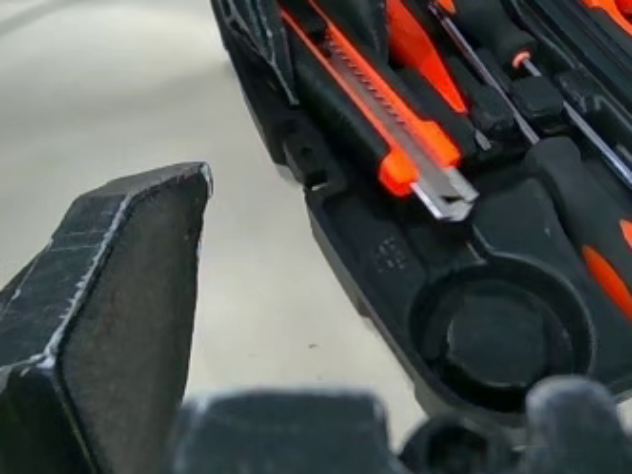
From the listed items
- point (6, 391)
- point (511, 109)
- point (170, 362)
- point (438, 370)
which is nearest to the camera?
point (6, 391)

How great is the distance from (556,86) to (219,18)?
0.466 feet

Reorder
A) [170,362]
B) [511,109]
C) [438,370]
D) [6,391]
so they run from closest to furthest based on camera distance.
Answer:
[6,391] → [170,362] → [438,370] → [511,109]

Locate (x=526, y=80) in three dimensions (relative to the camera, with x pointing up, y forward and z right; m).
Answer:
(0.064, 0.300, 0.087)

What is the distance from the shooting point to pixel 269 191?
0.289 meters

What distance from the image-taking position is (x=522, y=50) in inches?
12.33

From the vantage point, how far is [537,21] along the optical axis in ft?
1.050

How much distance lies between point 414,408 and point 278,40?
13.9 centimetres

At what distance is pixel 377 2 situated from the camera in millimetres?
291

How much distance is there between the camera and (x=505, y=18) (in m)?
0.321

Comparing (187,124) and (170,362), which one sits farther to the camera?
(187,124)

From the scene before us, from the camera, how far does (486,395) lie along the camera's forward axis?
9.00 inches

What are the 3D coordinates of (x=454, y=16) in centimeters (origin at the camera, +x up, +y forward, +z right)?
(10.0, 32.9, 6.2)

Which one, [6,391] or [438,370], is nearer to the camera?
[6,391]

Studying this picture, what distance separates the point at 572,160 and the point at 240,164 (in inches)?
5.00

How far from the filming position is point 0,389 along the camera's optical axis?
60 millimetres

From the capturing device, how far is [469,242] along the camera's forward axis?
0.259 m

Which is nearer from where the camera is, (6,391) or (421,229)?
(6,391)

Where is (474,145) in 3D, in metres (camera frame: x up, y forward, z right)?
(0.035, 0.283, 0.061)

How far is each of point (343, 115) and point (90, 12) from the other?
5.98 inches

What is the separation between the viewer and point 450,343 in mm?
238

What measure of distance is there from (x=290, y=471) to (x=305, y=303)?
0.215 metres

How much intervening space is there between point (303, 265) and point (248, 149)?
58mm
